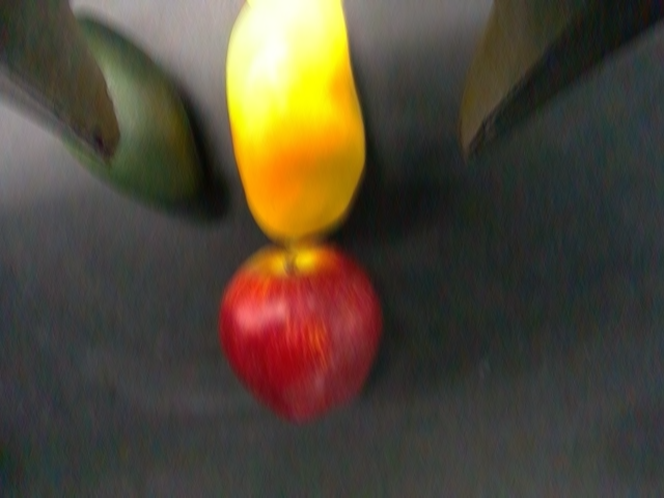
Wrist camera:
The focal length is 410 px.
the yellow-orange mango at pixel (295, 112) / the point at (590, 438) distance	10.0 inches
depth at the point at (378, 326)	7.6 inches
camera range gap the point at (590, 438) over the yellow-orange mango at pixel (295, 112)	3.2 inches
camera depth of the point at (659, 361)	9.2 inches
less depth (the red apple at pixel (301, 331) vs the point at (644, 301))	the red apple at pixel (301, 331)
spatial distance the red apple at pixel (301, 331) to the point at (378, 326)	1.7 inches
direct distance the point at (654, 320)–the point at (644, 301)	0.5 inches
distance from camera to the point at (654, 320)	8.9 inches
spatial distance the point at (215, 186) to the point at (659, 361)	10.5 inches
